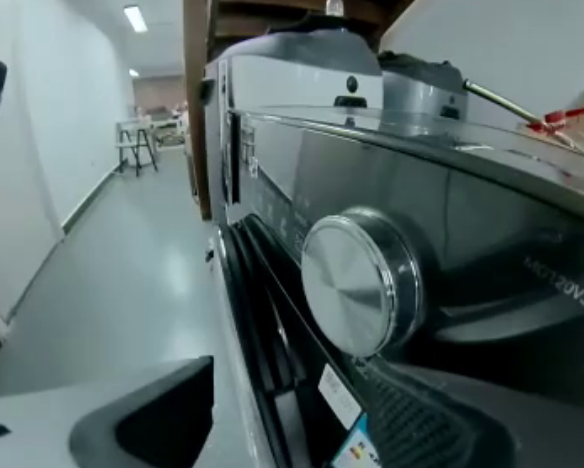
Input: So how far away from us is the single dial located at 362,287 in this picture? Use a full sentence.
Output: In camera coordinates, the single dial located at 362,287 has a depth of 93 mm.
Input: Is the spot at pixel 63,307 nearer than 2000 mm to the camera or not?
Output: Yes
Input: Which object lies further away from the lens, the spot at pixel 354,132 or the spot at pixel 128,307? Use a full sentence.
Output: From the camera's viewpoint, the farther of the spot at pixel 354,132 and the spot at pixel 128,307 is the spot at pixel 128,307.
